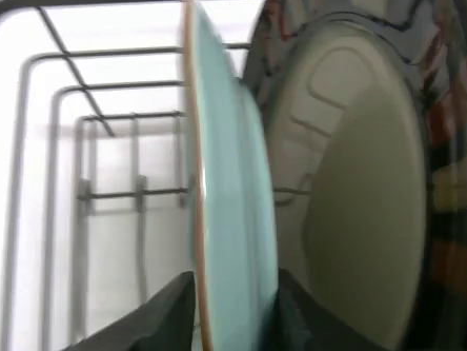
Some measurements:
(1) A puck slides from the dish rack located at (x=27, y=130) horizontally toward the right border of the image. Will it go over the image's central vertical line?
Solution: yes
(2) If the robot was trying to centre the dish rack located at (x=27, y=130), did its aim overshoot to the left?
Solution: no
